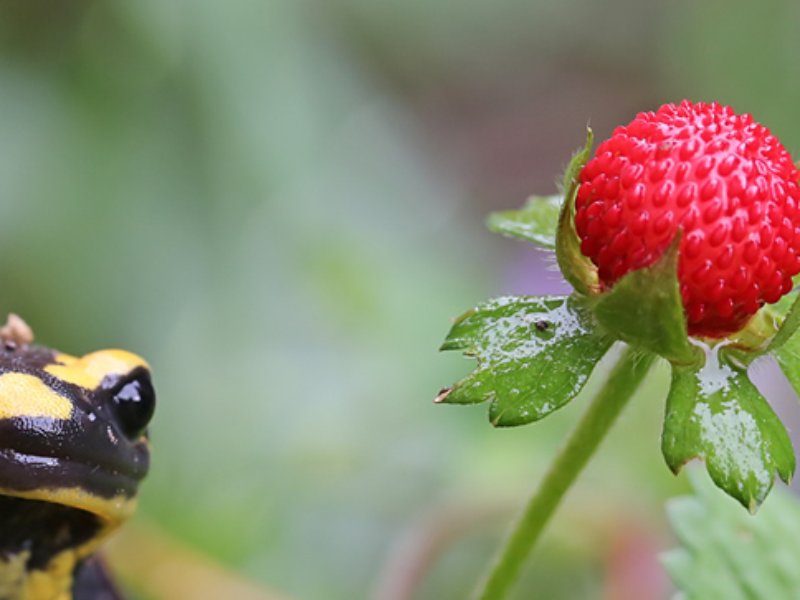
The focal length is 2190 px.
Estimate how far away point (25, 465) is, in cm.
11.7
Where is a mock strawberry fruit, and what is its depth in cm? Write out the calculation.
Location: (700, 205)
Edges: (597, 151), (799, 270)
Apparent size = √((799 − 597)² + (270 − 151)²) = 234 px
Physical size ≈ 1.2 cm
Depth = focal length × physical size / apparent size = 2190 × 1.2 / 234 = 11.2 cm
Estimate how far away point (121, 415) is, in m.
0.123
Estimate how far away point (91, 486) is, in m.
0.119
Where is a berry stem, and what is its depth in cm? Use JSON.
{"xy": [536, 518], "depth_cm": 11.9}
